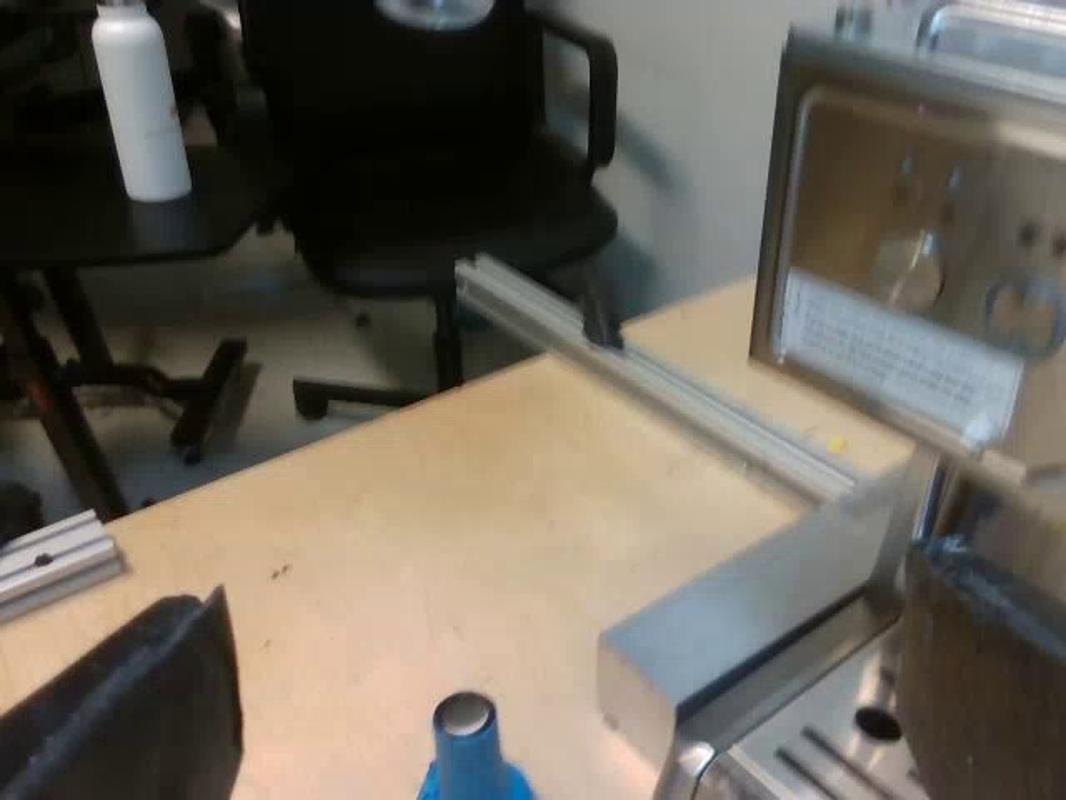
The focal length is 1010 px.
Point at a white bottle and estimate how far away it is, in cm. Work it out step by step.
Pixel: (127, 37)
Endpoints: (106, 106), (173, 93)
Size in the image = √((173 - 106)² + (106 - 93)²) = 68 px
Real size ≈ 7.1 cm
Distance from the camera = focal length · real size / size in the image = 1010 · 7.1 / 68 = 105.5 cm
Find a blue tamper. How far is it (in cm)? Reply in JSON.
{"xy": [468, 770], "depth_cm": 39.0}
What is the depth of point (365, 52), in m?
1.526
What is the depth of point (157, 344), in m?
2.201
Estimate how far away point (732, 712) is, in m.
0.408
